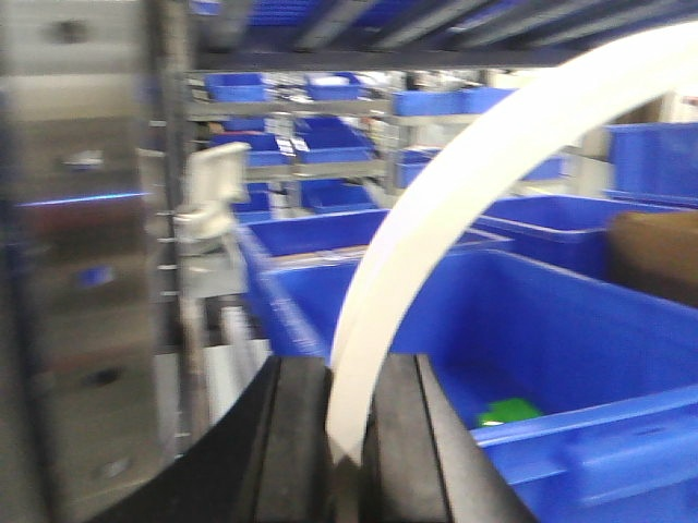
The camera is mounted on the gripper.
measured depth of the blue bin at column 566, row 317 (inches) ... 22.4
closer to camera (pixel column 623, row 172 vs pixel column 307, row 506) ... pixel column 307, row 506
farther from viewpoint pixel column 572, row 385 vs the PVC pipe at column 447, row 184 ... pixel column 572, row 385
pixel column 637, row 477 z distance from camera (inches) ... 11.0
the blue bin at column 566, row 317 ↔ the PVC pipe at column 447, row 184 distance (inches) ... 21.2
sensor-to-pixel column 77, row 483 distance (inches) ... 9.9
